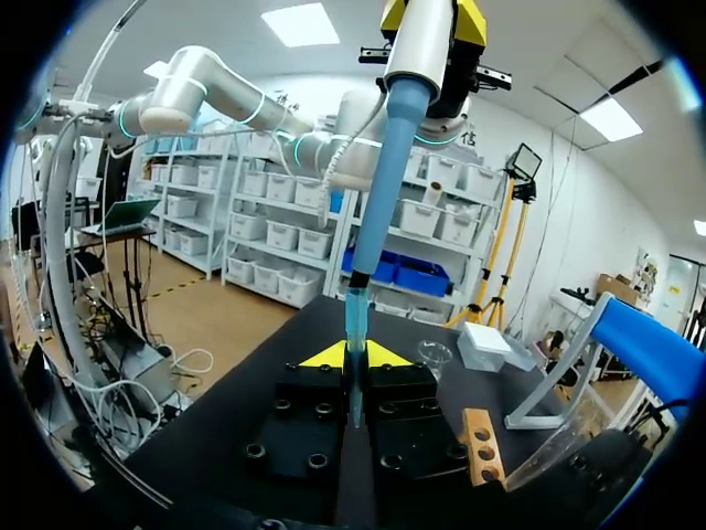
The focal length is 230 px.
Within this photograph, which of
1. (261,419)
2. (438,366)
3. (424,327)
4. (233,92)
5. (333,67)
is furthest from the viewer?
(333,67)

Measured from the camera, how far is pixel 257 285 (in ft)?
6.75

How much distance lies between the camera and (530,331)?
7.017ft

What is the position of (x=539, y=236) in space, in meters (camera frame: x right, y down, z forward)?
(1.989, -0.248, 1.965)

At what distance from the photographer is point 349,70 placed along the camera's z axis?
2.01 metres

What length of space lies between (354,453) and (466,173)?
6.184 feet

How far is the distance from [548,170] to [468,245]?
157.4cm

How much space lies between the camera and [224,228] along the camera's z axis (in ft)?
7.76

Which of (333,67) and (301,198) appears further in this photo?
(333,67)

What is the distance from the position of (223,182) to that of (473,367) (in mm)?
2614

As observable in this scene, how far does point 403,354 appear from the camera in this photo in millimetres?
474

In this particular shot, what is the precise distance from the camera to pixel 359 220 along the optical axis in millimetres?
1805

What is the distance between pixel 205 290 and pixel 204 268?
15.50 inches

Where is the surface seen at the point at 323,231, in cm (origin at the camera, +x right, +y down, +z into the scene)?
(-33.8, -28.0, 227.8)

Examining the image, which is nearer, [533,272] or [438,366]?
[438,366]

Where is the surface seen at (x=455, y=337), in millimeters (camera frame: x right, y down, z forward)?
(276, 221, 596)

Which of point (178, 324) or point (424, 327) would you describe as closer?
point (424, 327)

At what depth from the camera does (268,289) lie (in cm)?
204.1

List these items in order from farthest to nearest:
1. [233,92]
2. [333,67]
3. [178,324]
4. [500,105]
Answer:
[333,67]
[500,105]
[178,324]
[233,92]

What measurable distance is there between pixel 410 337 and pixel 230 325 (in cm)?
154.3

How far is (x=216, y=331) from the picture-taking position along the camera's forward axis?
1.43 meters

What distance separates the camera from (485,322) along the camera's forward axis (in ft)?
7.06

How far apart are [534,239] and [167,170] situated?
4.57 m
